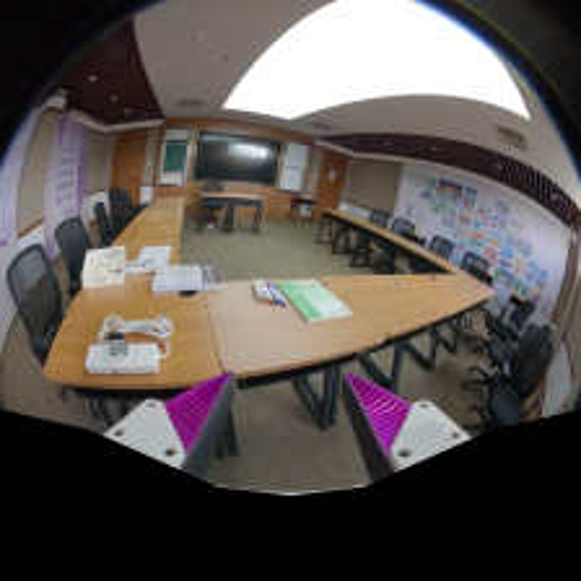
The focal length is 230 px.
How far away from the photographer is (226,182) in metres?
5.31

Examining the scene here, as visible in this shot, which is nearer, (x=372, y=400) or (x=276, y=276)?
(x=372, y=400)

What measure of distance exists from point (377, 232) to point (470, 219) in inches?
108.66

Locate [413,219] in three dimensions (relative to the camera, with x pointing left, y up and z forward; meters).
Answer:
(-3.171, 1.818, 5.045)

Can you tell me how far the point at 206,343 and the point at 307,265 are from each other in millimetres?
2898

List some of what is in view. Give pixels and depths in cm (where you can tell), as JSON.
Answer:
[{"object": "wooden table", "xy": [260, 333], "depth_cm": 69.0}, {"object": "white power strip", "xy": [120, 361], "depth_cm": 41.6}, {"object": "dark screen", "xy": [234, 156], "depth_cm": 502.4}, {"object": "coiled white charger cable", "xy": [136, 330]}]

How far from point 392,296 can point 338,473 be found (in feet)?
3.30

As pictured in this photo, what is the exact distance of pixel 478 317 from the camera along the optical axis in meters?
3.12

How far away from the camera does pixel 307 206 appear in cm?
655.1

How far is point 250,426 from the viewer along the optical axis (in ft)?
3.57

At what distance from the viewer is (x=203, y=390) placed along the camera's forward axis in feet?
0.38

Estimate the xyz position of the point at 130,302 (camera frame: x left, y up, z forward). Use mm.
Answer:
(581, -46, 674)

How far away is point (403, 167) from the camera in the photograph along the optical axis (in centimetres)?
499.4

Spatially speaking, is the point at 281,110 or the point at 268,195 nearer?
the point at 281,110

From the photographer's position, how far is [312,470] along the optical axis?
0.88m

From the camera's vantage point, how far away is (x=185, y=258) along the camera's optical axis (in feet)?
9.44

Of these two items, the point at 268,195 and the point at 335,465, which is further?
the point at 268,195

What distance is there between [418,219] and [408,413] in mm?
6074
